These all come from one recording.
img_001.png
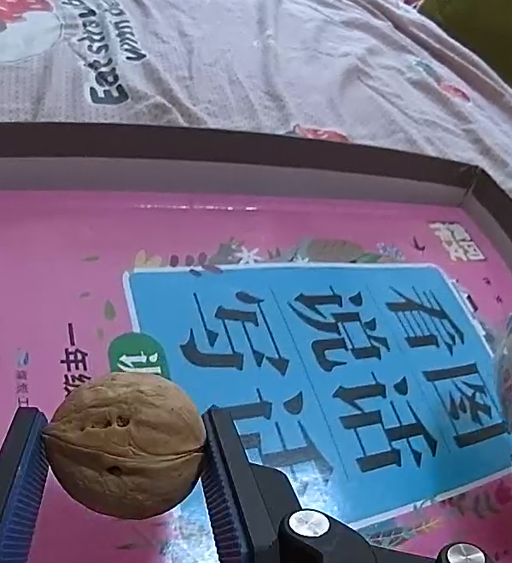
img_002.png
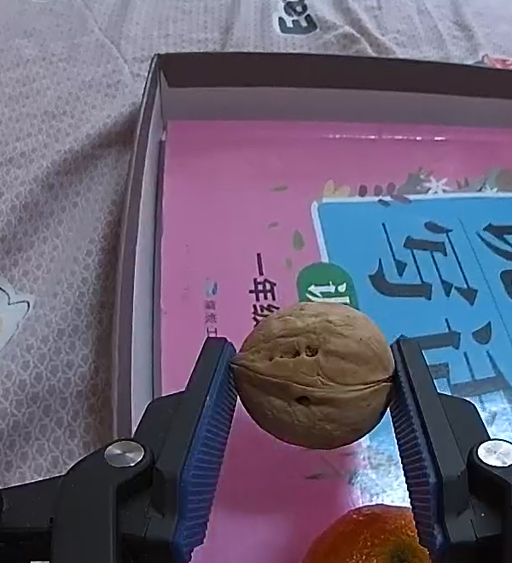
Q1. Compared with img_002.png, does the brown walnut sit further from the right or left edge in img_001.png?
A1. right

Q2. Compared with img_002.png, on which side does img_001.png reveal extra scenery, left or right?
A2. right

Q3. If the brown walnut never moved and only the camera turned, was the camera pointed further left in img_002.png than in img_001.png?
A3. yes

